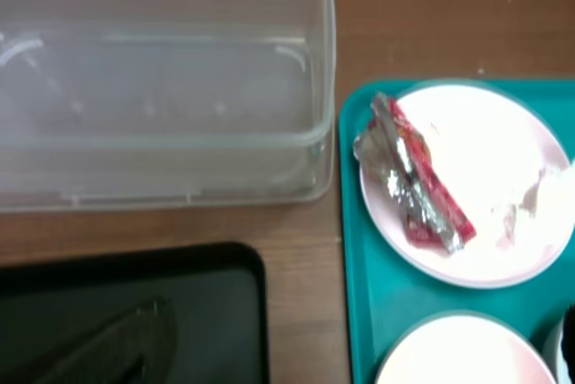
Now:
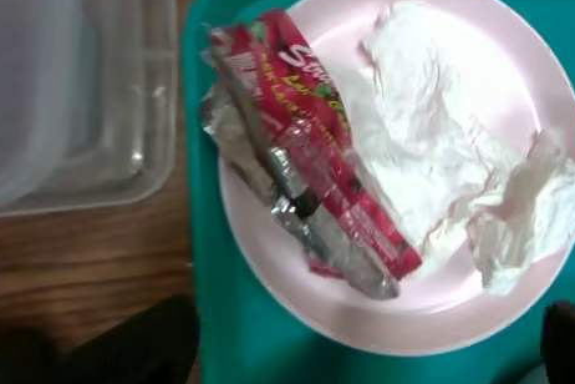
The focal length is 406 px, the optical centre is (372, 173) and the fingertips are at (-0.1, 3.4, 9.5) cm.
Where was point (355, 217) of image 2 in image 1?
[437, 195]
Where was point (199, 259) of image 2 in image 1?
[347, 232]
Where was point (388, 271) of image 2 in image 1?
[457, 232]
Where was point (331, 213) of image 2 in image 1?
[426, 189]
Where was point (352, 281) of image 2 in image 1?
[437, 233]
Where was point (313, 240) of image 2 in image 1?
[415, 203]
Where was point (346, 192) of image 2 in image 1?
[431, 181]
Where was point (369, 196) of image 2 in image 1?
[442, 187]
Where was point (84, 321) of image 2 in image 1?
[278, 268]
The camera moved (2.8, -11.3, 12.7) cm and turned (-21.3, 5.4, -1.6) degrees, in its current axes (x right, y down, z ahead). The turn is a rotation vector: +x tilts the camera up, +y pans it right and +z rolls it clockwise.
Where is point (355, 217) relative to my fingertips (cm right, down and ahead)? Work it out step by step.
In image 1: (437, 195)
Lens distortion: small
Without the rotation = (437, 195) rotated by (21.3, -5.4, 1.6) degrees = (402, 41)
Parallax in y = 41 - 217 = -176 px
Pixels from centre = 41 - 173 = -132 px
Depth = (focal length * move down - pixels from centre * move ahead) / parallax = (406 * (-11.3) - (-132) * 12.7) / (-176) = (-4587.8 - (-1676.4)) / (-176) = -2911.4 / (-176) = 16.5 cm
Right of the camera = (x - centre x) * depth / focal length = (355 - 372) * 16.5 / 406 = -0.7 cm
Down from the camera = (y - centre y) * depth / focal length = (217 - 173) * 16.5 / 406 = 1.8 cm
Offset = (right, down, depth) - fingertips = (-0.7, 1.8, 16.5) - (-0.1, 3.4, 9.5) = (-0.6, -1.6, 7.0) cm
Between the fingers? no
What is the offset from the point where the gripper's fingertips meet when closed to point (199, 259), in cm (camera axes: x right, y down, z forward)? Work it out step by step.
In image 1: (347, 232)
Lens distortion: small
Without the rotation = (347, 232) rotated by (21.3, -5.4, 1.6) degrees = (308, 77)
Parallax in y = 77 - 259 = -182 px
Pixels from centre = 77 - 173 = -96 px
Depth = (focal length * move down - pixels from centre * move ahead) / parallax = (406 * (-11.3) - (-96) * 12.7) / (-182) = (-4587.8 - (-1219.2)) / (-182) = -3368.6 / (-182) = 18.5 cm
Right of the camera = (x - centre x) * depth / focal length = (199 - 372) * 18.5 / 406 = -7.9 cm
Down from the camera = (y - centre y) * depth / focal length = (259 - 173) * 18.5 / 406 = 3.9 cm
Offset = (right, down, depth) - fingertips = (-7.9, 3.9, 18.5) - (-0.1, 3.4, 9.5) = (-7.8, 0.5, 9.0) cm
Between the fingers? no
